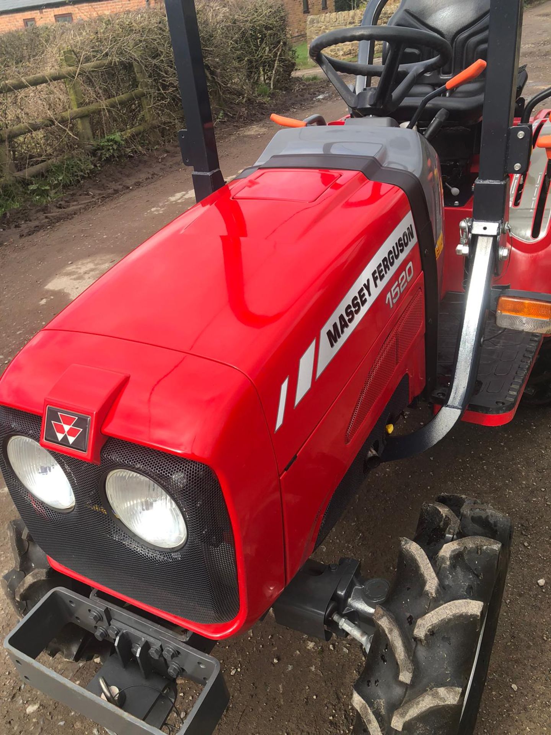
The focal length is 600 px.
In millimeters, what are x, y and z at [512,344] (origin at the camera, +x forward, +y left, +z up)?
(2266, -902, 88)

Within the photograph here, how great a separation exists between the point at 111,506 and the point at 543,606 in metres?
1.51

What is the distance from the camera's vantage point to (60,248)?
5551mm

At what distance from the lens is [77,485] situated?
1202mm

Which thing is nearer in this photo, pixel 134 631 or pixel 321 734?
pixel 134 631

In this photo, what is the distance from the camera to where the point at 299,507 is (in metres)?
1.25

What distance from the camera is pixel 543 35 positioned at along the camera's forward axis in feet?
42.7

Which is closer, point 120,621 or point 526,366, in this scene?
point 120,621

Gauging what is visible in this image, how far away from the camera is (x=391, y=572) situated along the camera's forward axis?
6.96ft

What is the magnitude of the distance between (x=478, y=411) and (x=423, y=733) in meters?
1.01

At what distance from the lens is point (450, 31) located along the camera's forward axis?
2756mm

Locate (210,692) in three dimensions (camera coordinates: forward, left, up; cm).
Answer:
(119, 13, -65)

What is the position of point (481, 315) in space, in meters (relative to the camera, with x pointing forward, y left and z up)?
(1.77, -0.61, 0.16)

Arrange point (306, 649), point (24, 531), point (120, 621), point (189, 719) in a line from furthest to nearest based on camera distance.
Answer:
point (306, 649) > point (24, 531) > point (120, 621) > point (189, 719)

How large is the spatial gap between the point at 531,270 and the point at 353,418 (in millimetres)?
1433

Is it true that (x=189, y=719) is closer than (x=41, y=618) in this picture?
Yes

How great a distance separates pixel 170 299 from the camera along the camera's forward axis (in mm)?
1307

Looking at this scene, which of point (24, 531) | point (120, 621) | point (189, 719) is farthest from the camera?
point (24, 531)

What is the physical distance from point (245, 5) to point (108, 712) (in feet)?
38.9

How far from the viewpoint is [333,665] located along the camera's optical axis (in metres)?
1.86

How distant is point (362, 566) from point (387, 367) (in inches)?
34.9

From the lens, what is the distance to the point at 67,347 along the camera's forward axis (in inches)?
48.1

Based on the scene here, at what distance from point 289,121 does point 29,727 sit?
212cm
